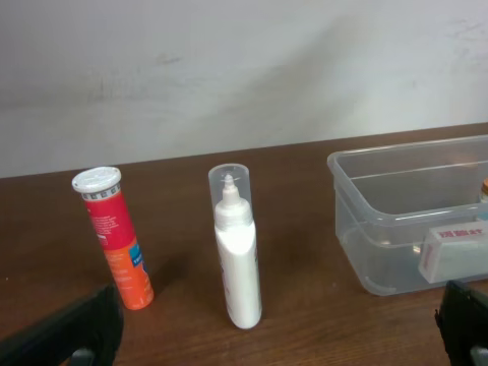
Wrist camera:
1. If you kept only the pixel columns with index above width / 2, would the part of the container at x=408, y=184 still be visible?
Yes.
2. If this photo were printed on thin paper, held up to a light and viewed from the back, on which side would the container at x=408, y=184 be: left or right?
Left.
